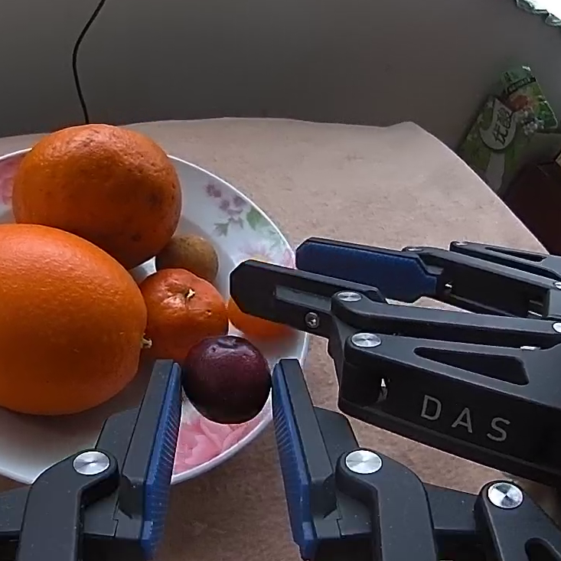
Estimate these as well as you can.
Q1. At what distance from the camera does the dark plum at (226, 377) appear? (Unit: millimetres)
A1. approximately 118 millimetres

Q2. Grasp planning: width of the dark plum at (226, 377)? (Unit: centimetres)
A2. approximately 2.3 centimetres

